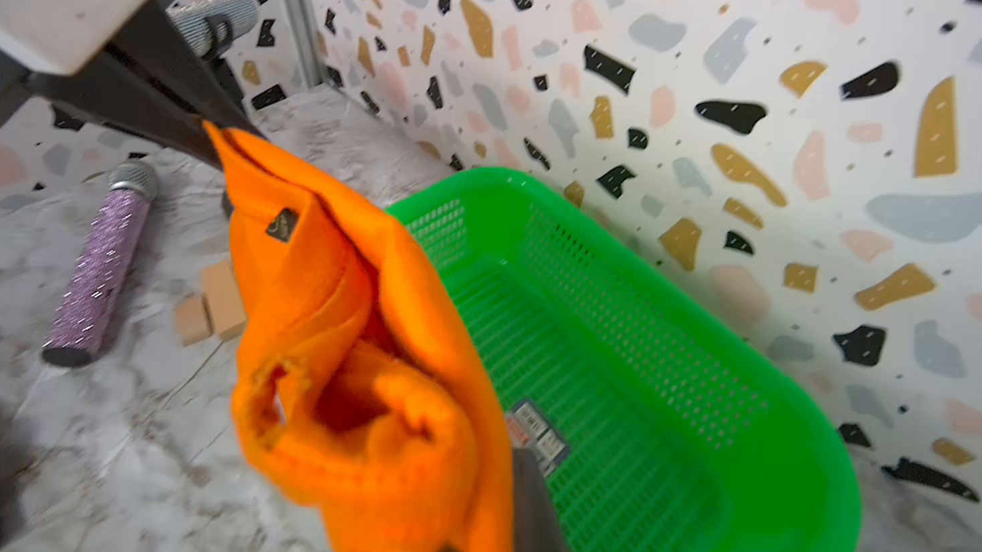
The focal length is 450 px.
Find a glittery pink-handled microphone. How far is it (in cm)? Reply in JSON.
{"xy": [85, 312], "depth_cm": 40.3}
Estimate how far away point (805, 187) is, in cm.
32.7
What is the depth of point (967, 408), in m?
0.317
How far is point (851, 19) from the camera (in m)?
0.268
